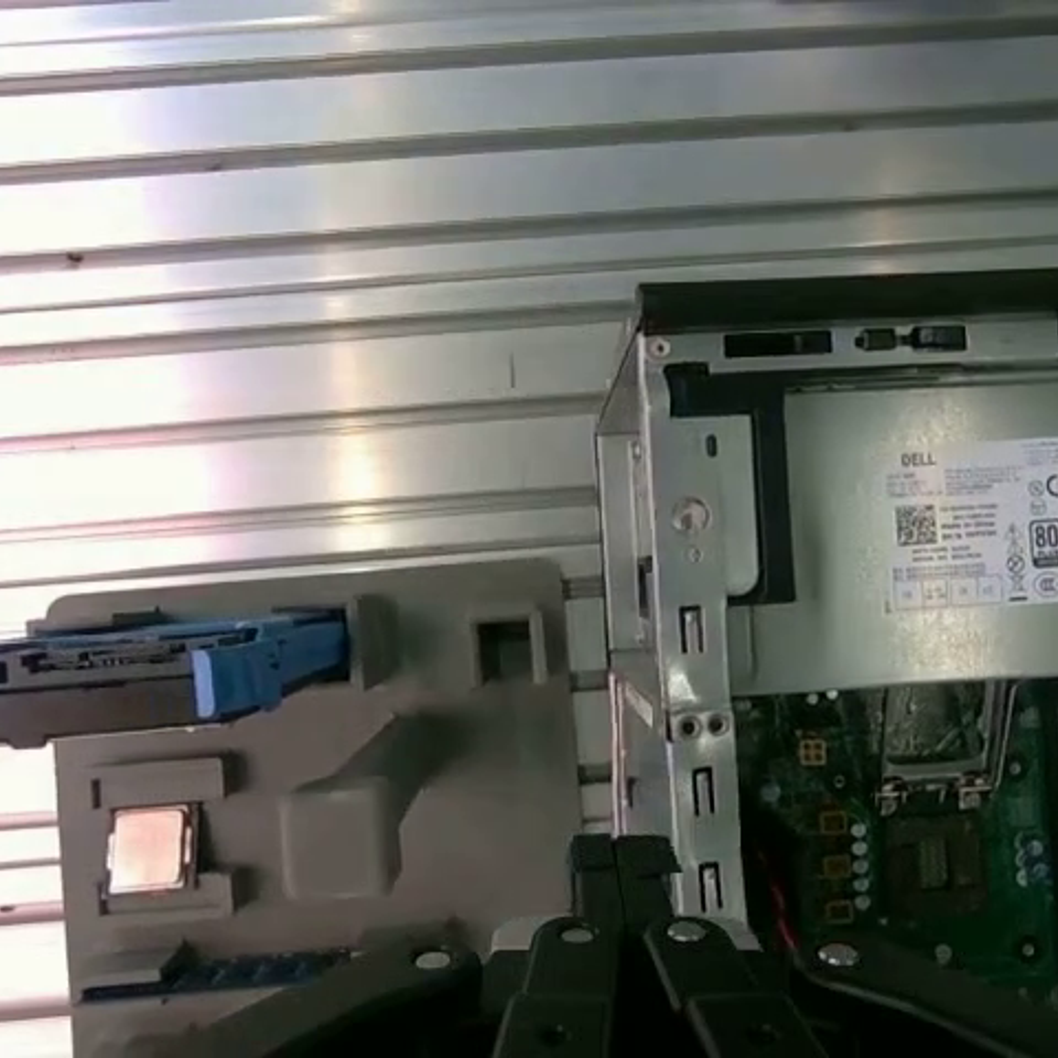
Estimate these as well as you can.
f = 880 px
Q1. Judging by the image, how wide do you think the processor chip is (cm)? Format: JSON
A1. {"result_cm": 3.5}

Q2. What's the spatial distance between the processor chip located at (148, 847) and the disk located at (126, 664) (cm)? Format: JSON
A2. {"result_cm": 17.2}

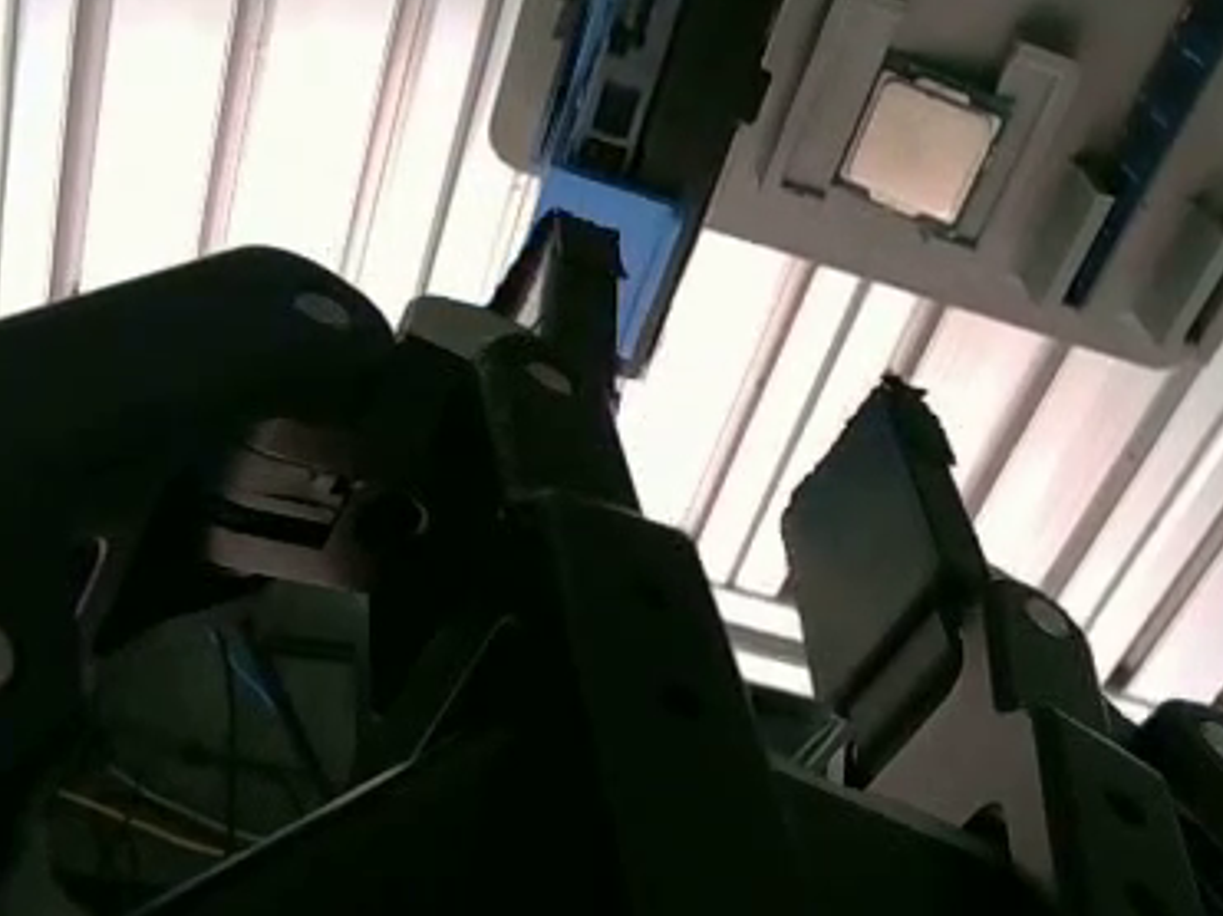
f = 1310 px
Q3. Judging by the image, how wide do you think the chip is (cm)? Format: JSON
A3. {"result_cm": 3.3}

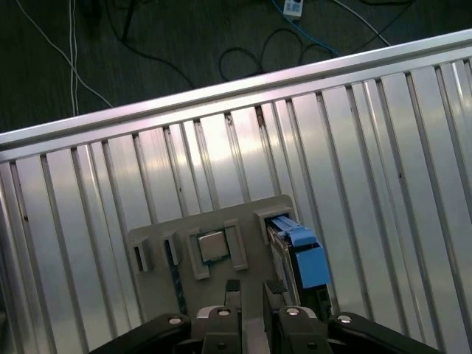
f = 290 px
Q4. Judging by the image, how wide do you think the square processor chip is (cm)? Format: JSON
A4. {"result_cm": 3.2}

